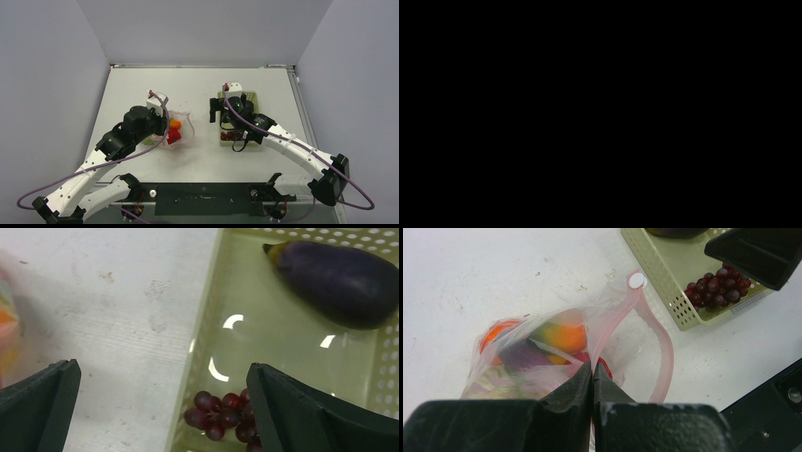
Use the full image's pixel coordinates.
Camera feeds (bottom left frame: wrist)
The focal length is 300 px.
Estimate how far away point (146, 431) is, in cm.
35.2
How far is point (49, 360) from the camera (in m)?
0.381
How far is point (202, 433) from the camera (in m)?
0.339
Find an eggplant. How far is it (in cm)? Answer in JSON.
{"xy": [336, 283], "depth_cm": 29.3}
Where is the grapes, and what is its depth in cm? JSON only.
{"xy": [224, 413], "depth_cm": 30.7}
